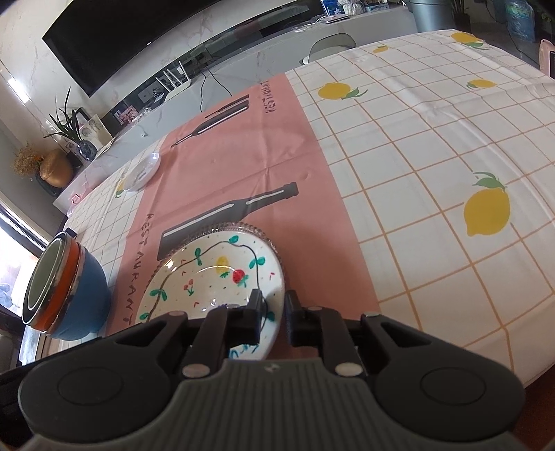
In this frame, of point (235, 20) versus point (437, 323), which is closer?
point (437, 323)

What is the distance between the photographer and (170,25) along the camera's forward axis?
41.03 inches

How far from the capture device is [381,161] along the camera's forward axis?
0.21 meters

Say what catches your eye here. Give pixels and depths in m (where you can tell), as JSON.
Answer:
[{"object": "checked lemon cloth", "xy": [451, 146], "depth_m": 0.186}, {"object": "small white dish", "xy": [141, 172]}]

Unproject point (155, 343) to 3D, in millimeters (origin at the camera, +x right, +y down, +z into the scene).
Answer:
(-34, 32, 65)

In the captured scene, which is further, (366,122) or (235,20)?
(235,20)

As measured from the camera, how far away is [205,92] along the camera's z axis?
1286mm

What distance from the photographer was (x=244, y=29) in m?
1.21

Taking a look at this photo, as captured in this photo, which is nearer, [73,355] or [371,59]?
[73,355]

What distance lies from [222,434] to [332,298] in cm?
13.6

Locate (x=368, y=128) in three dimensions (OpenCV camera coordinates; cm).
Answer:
(10.0, -11.0, 24.6)

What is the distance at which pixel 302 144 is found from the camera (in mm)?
274

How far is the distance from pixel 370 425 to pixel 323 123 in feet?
0.99

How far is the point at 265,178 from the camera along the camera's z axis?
0.27m

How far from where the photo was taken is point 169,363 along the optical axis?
0.06m

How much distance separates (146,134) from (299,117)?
1.49 meters

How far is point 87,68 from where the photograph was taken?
43.21 inches

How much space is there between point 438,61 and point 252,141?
1.057 feet
